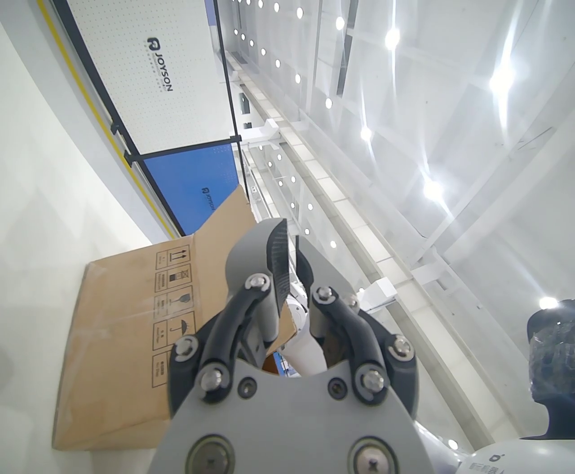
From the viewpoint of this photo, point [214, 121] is 7.1 feet away.
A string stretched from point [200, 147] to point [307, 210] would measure 23.2 feet.
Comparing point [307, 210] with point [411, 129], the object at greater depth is point [307, 210].
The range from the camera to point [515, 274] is 15.8 feet.
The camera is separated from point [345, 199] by 27.5 feet.
